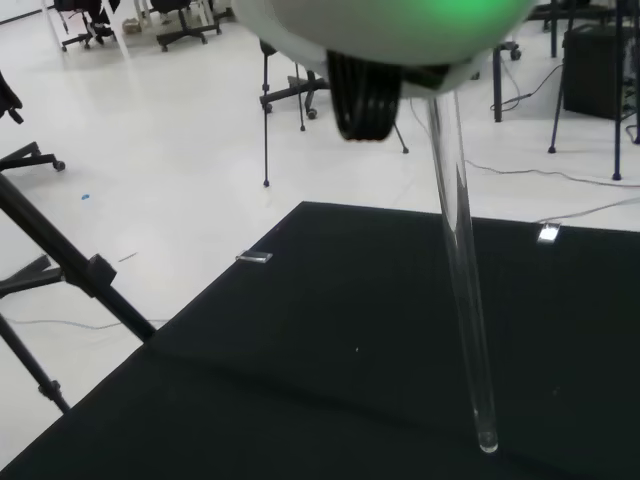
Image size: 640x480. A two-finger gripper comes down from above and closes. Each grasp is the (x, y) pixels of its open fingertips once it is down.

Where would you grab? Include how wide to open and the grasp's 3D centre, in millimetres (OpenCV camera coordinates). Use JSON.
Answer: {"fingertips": [[449, 289], [470, 202]], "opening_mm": 80, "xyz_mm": [67, 0, 295]}

